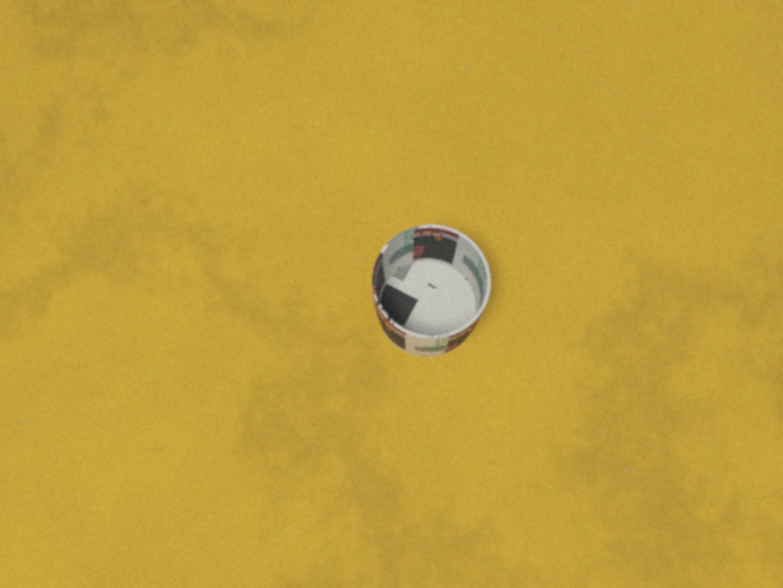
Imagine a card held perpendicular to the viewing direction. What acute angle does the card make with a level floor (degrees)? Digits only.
16
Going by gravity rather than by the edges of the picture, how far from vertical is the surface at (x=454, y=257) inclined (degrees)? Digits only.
4
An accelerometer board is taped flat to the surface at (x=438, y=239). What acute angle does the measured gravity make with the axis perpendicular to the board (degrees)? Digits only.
89
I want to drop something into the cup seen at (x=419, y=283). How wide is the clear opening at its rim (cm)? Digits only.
4.5
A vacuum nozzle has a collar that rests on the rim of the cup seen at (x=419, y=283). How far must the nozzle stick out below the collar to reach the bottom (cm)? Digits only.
3.9
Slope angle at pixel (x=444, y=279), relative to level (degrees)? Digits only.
0
